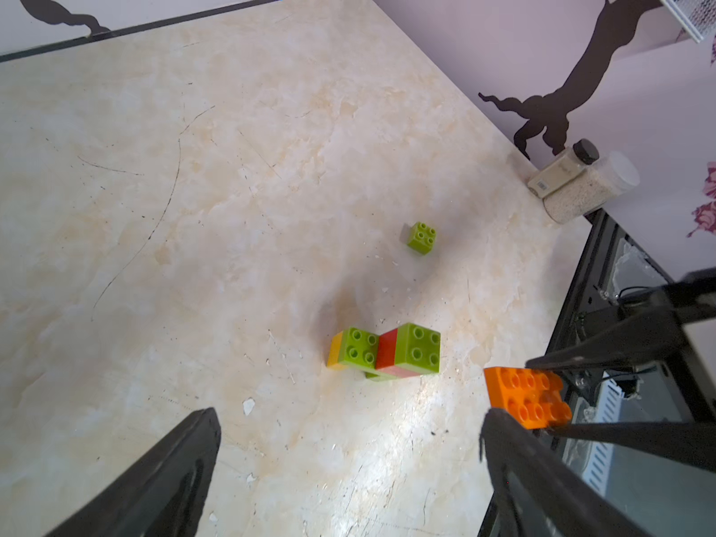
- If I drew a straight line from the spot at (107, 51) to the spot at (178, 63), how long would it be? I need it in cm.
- 8.0 centimetres
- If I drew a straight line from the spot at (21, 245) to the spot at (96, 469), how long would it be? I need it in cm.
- 19.7 centimetres
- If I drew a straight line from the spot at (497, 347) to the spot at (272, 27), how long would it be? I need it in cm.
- 59.5 centimetres
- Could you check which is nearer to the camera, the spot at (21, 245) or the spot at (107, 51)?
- The spot at (21, 245)
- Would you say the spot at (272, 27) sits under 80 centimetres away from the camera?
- Yes
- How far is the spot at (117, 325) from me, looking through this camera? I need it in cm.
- 26.7 centimetres
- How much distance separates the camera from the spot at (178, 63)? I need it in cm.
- 39.3 centimetres
